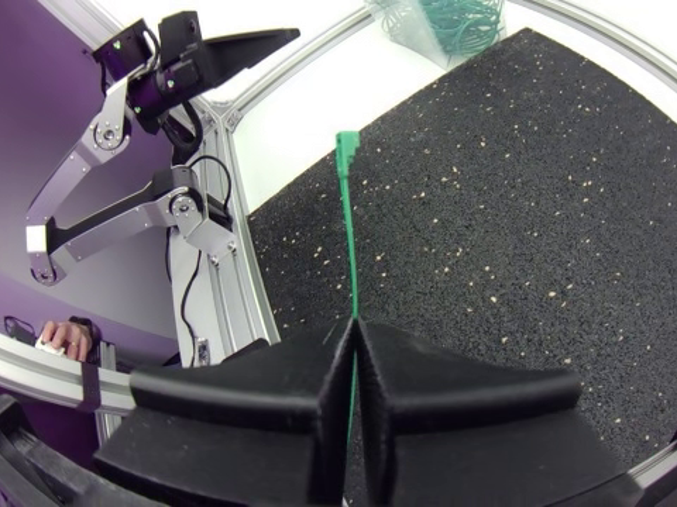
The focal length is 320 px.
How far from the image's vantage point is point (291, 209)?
1.535 feet

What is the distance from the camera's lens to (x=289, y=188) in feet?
1.601

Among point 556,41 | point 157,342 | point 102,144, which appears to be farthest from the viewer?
point 157,342

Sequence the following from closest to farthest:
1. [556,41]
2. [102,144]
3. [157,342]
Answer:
[102,144], [556,41], [157,342]

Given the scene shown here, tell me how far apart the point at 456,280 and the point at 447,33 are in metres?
0.357

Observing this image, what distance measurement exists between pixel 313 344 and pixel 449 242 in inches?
11.16

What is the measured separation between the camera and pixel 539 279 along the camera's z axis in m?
0.264

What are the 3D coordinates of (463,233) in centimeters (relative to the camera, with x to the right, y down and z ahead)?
(13.2, -2.1, 32.2)

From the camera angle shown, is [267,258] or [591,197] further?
[267,258]

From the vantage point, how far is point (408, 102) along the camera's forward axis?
434 mm

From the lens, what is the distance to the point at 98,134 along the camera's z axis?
0.785 ft

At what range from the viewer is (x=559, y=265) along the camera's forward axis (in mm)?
257

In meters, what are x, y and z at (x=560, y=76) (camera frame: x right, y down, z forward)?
(0.306, -0.244, 0.315)

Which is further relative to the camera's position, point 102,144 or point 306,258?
point 306,258

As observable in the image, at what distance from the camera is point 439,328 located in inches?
11.79

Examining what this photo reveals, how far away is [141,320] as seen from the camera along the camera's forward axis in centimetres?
118.9

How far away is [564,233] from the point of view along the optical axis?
0.263m

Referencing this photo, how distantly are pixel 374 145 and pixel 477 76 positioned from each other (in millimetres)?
192

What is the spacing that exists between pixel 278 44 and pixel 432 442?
302mm

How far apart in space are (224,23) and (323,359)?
0.764 metres

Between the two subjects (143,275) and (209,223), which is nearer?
(209,223)

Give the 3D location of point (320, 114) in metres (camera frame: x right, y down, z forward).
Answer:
(-0.035, -0.252, 0.545)
